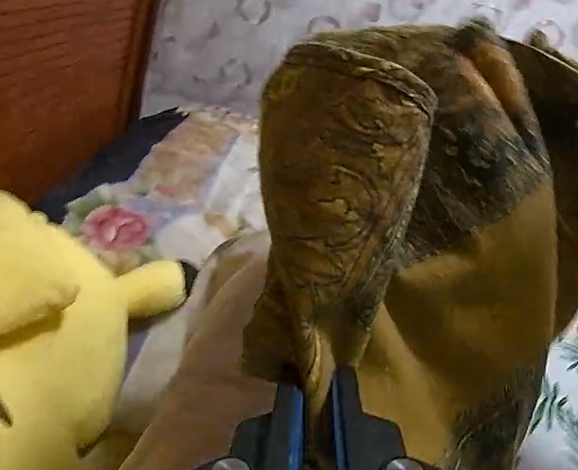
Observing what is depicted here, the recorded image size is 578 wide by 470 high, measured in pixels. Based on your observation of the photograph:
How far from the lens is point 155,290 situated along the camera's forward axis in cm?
49.6

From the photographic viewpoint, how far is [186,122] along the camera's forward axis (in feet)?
3.807

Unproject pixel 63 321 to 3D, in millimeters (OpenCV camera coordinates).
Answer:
(-192, 70, 349)

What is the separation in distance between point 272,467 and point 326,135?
6.9 centimetres

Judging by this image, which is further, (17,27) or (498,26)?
(498,26)

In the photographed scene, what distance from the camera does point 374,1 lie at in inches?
68.76

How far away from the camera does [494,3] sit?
1.664 meters

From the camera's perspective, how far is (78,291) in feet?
1.126

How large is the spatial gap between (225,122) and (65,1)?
2.042 feet

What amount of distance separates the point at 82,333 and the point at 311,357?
1.072 feet

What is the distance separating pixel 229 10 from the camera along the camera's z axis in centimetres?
183.4

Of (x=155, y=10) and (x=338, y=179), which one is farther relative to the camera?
(x=155, y=10)

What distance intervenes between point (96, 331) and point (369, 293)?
0.346m

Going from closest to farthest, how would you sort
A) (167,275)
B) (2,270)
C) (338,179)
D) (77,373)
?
(338,179), (2,270), (77,373), (167,275)

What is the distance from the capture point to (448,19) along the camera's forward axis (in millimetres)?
1738

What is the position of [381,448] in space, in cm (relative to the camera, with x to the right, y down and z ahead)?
(1.8, 4.2, 8.3)

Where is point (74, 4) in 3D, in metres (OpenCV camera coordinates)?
(-0.398, -0.423, 0.696)

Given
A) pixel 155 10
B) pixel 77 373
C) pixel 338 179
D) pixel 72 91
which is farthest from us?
pixel 155 10

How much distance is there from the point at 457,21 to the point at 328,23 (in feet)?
1.842

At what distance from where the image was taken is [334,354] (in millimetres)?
110

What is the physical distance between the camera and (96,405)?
0.365 meters

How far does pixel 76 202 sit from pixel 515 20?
1.890 metres

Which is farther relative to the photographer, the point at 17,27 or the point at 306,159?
the point at 17,27
